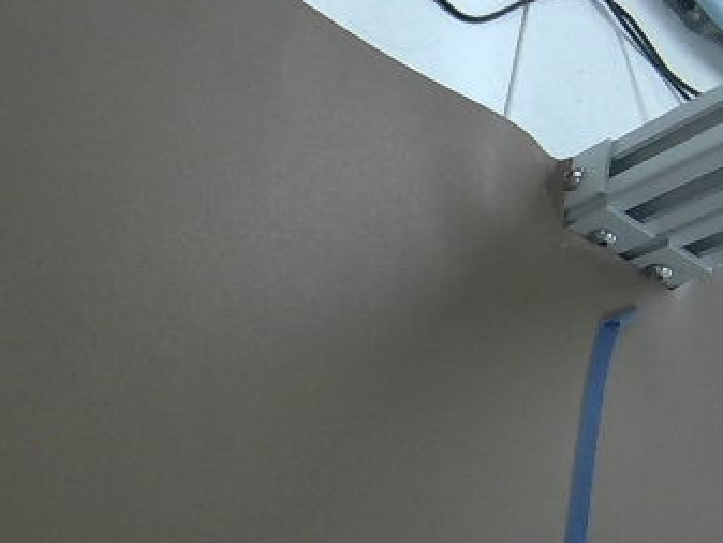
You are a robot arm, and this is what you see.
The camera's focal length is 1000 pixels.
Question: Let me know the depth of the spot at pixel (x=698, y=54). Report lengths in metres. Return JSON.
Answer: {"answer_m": 0.687}

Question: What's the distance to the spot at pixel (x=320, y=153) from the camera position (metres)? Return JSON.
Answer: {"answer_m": 0.352}

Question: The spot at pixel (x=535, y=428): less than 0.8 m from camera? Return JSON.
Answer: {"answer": true}

